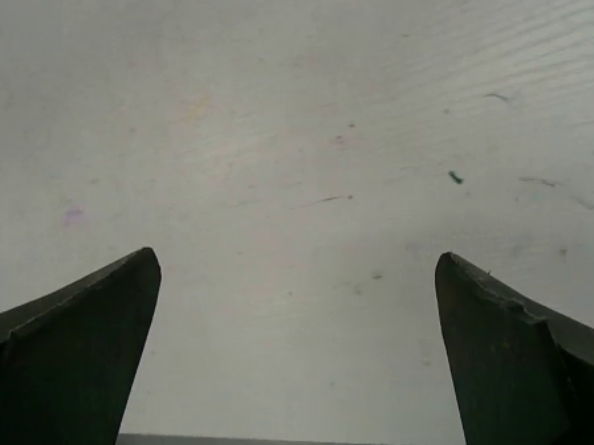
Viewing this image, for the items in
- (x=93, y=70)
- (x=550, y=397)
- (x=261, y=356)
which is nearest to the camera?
(x=550, y=397)

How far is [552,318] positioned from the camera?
0.096 meters

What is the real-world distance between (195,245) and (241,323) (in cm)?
6.3

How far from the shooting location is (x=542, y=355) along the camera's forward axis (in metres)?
0.081

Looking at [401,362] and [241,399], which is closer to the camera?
[401,362]

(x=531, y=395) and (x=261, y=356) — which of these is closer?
(x=531, y=395)

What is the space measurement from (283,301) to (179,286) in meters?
0.087

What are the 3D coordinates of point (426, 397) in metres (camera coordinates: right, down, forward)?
(0.075, 0.102, 0.301)

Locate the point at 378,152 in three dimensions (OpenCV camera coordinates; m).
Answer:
(0.045, -0.039, 0.286)

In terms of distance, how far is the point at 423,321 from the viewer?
0.959 feet

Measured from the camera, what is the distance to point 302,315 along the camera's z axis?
1.092 ft

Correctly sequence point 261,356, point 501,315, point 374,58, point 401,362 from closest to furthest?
point 501,315
point 374,58
point 401,362
point 261,356

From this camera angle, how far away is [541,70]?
0.779 feet

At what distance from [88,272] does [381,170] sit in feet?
0.882

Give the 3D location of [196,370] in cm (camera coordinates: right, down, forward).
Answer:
(-7.4, 10.9, 38.9)

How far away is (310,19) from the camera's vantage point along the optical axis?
0.953 ft

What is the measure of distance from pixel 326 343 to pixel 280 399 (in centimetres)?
6.0

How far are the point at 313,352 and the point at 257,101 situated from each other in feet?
0.533

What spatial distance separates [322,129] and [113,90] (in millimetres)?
171

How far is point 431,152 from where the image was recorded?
0.890ft

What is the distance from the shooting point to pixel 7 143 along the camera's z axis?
0.450 m

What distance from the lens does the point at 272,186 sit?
0.325m

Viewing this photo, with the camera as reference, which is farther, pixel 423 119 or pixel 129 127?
pixel 129 127
